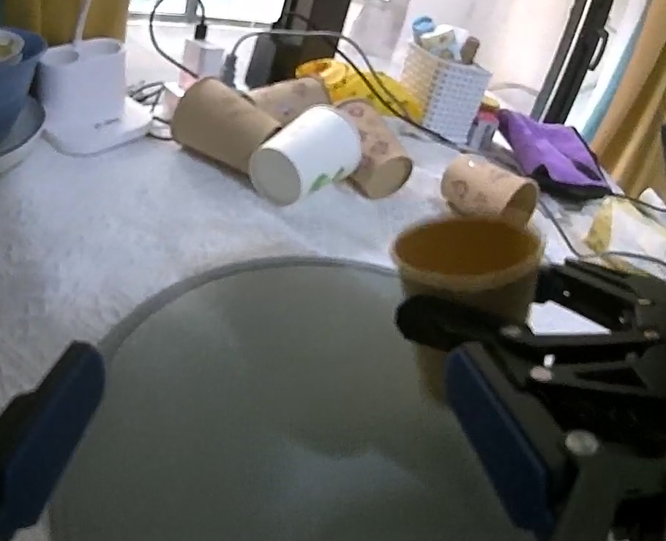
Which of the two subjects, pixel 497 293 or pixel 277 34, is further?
pixel 277 34

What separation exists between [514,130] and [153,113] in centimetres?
46.9

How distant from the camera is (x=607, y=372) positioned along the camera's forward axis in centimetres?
11.8

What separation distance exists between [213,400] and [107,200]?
18.2 cm

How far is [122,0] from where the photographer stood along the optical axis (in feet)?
1.11

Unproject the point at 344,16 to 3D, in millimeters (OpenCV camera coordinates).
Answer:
(25, -353, 558)

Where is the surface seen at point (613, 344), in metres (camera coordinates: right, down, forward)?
(0.097, 0.027, 0.131)

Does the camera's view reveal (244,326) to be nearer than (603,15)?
Yes

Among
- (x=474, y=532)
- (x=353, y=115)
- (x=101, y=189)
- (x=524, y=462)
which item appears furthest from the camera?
(x=353, y=115)

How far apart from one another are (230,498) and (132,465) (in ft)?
0.15

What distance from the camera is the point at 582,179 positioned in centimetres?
57.3

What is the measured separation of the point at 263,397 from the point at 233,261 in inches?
4.26

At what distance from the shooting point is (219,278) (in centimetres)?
27.7

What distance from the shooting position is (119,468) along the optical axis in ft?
0.55

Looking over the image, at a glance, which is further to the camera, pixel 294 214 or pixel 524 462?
pixel 294 214

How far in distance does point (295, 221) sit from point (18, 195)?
219 mm

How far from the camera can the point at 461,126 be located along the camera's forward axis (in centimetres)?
59.1

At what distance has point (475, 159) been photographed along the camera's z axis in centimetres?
42.9

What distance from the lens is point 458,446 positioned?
9.29 inches

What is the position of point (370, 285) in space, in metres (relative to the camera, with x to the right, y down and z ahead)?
(0.027, 0.011, 0.320)

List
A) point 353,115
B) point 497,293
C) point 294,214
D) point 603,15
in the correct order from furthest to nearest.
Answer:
point 603,15, point 353,115, point 294,214, point 497,293

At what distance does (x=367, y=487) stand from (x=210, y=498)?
0.248 ft

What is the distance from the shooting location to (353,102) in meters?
0.41
